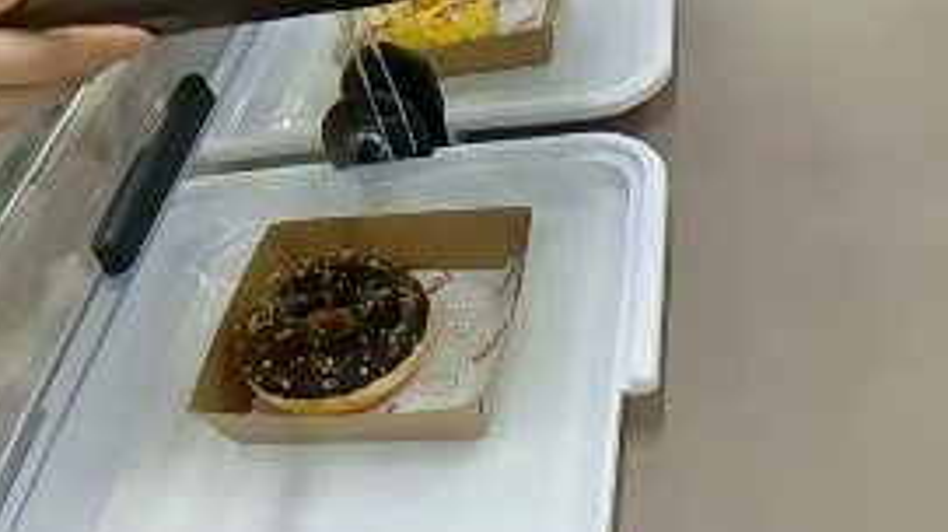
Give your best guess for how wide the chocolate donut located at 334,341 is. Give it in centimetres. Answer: 8.9 centimeters
